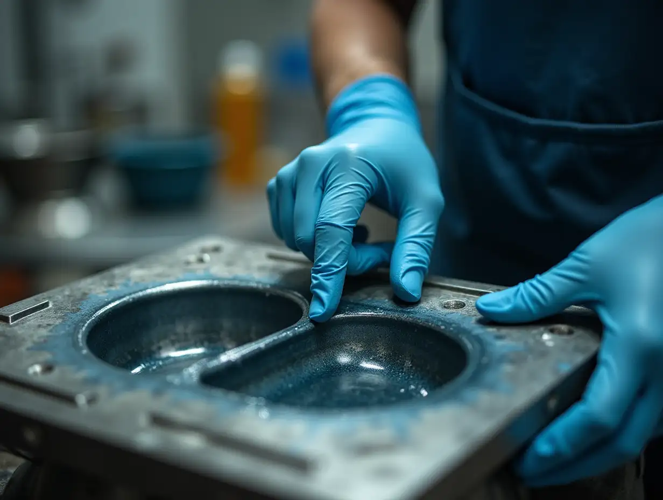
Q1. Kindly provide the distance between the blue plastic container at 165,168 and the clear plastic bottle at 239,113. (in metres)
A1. 0.249 m

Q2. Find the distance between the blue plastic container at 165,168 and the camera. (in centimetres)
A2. 137.0 cm

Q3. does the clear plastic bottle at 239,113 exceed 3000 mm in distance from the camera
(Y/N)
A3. N

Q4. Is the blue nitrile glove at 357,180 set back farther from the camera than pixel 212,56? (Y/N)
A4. N

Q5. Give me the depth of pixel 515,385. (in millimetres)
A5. 637 mm

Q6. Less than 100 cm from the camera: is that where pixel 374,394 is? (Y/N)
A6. Y

